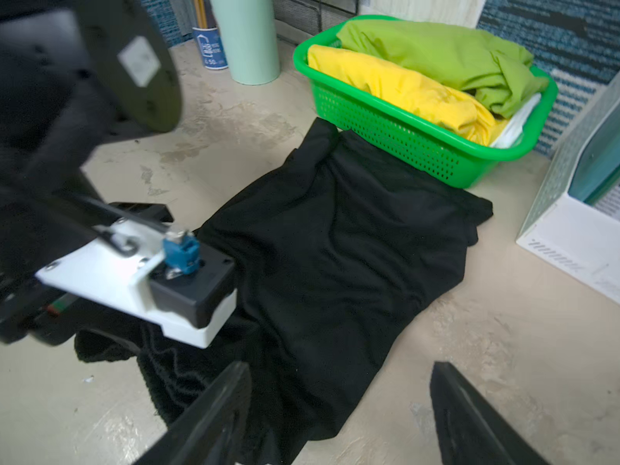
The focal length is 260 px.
Q1. Suppose I mirror this picture across its vertical axis. Would the yellow cloth at (447, 107) then appear on the left or right?
[A] right
[B] left
A1. B

Q2. If the hand sits mid-frame, which side of it, left or right, has less room to spare because of the green tray at (452, 159)?
[A] right
[B] left
A2. A

